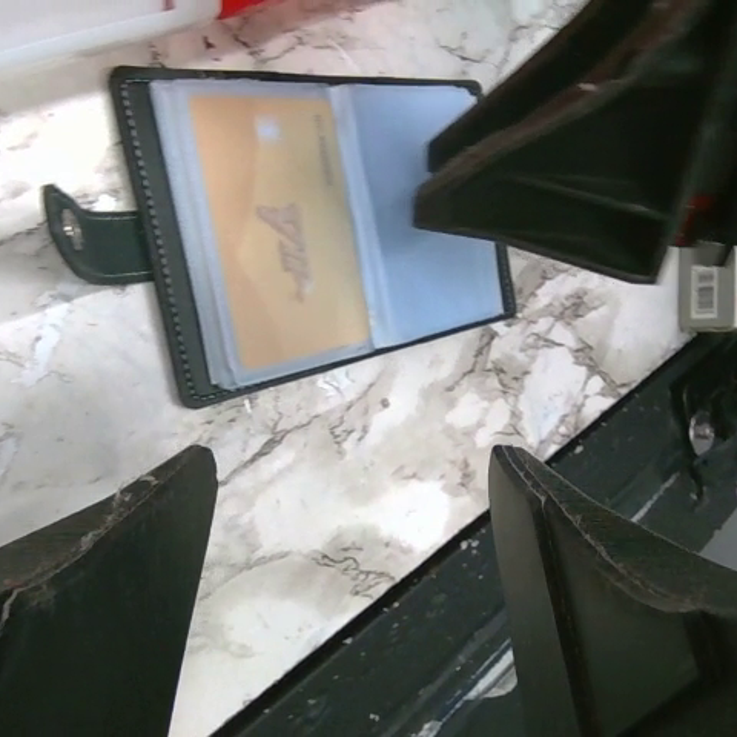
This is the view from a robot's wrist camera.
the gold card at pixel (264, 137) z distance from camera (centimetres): 22.7
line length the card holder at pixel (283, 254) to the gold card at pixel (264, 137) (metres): 0.040
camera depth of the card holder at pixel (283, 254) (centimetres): 23.3
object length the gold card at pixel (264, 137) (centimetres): 9.0
